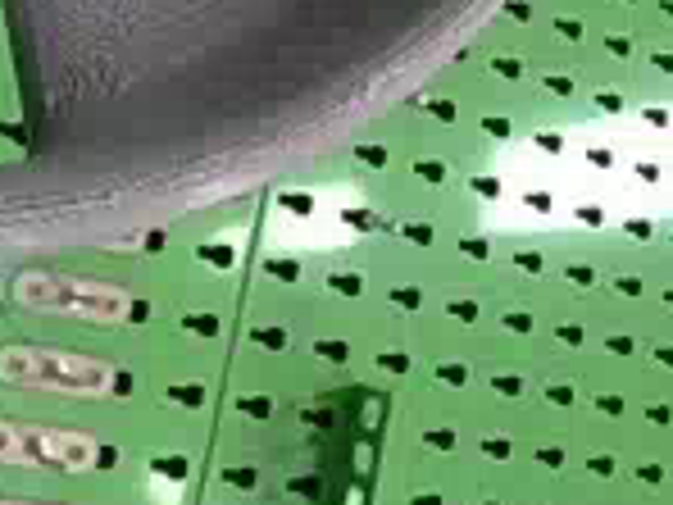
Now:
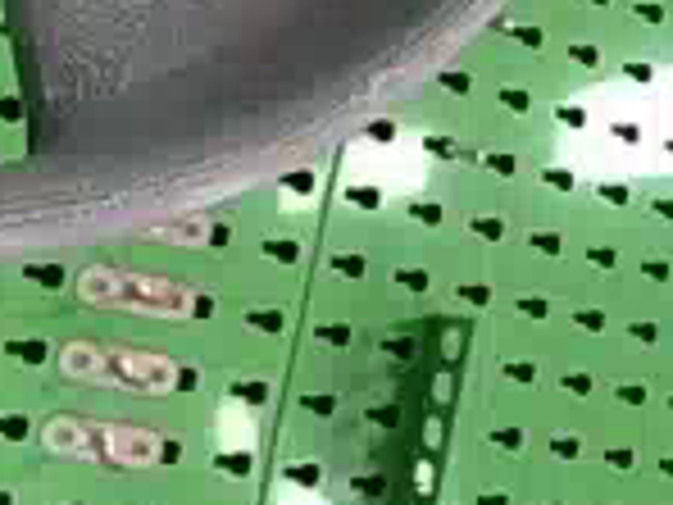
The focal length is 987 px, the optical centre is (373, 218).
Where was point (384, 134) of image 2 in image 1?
[303, 207]
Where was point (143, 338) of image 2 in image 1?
[61, 417]
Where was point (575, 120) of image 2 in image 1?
[489, 190]
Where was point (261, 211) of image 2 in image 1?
[181, 284]
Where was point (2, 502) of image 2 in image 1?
out of view
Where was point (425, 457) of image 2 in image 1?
out of view
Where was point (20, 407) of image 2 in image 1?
out of view
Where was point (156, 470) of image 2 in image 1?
out of view
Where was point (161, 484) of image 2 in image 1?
out of view
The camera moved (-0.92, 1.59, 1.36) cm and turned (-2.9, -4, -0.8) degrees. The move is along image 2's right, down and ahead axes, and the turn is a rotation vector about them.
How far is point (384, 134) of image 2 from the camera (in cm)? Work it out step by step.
Match in image 1: (303, 207)
Lens distortion: small
With the camera's turn undone = (303, 207) rotated by (2.9, 4, 0.8) degrees = (372, 157)
Disparity in y = 157 − 134 = 23 px
Pixels from centre = 157 − 218 = -61 px
Depth = (focal length × move down − pixels from centre × move ahead) / disparity = (987 × 1.59 − (-61) × 1.36) / 23 = (1569.33 − (-82.96)) / 23 = 1652.29 / 23 = 71.8 cm
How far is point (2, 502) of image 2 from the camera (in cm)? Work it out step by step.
Match in image 1: out of view, so can't triangulate
Depth by eye ≈ 64.7 cm
